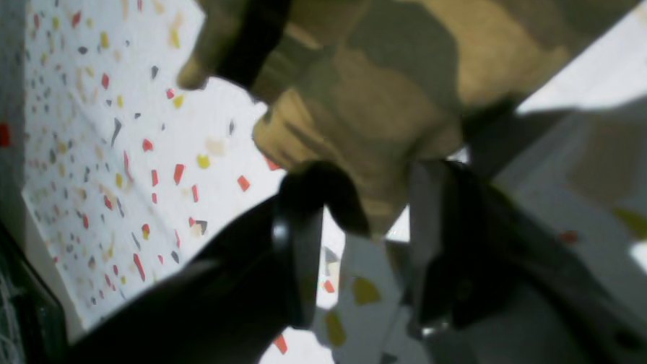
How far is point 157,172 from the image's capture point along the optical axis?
0.257 metres

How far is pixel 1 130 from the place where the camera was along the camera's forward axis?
592mm

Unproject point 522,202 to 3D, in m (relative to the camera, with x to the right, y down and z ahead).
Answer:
(0.054, 0.005, 0.100)

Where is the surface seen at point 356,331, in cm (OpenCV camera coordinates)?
(1.3, 5.8, 14.6)

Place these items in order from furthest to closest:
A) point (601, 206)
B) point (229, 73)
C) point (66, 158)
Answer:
point (66, 158) → point (229, 73) → point (601, 206)

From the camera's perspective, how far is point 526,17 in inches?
3.58

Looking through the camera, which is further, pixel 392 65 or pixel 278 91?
pixel 278 91

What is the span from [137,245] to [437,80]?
0.837ft

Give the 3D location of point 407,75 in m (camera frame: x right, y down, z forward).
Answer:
(0.024, -0.030, 0.112)

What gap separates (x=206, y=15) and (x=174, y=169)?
9.4 centimetres

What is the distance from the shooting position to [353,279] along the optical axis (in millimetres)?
145

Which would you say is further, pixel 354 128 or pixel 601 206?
pixel 354 128

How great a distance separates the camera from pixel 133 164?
28.2 centimetres

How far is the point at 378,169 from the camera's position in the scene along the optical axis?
0.407ft

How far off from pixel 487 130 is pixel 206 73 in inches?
5.24

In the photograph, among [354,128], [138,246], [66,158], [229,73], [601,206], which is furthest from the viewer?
[66,158]

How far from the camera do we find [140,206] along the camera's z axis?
28.2 centimetres

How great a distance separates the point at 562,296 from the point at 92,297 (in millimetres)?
421

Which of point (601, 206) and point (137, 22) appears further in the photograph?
point (137, 22)

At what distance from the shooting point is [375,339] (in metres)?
0.140

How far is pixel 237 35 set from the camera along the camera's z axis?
0.168 meters

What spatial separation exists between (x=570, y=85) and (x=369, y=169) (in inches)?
2.38

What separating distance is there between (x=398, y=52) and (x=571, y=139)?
0.052m
